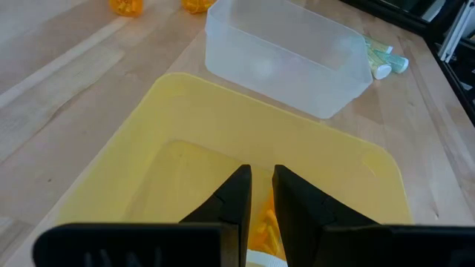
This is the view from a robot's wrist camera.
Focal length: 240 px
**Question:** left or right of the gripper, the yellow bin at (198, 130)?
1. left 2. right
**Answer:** 1

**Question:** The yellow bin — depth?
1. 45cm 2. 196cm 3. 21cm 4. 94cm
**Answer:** 3

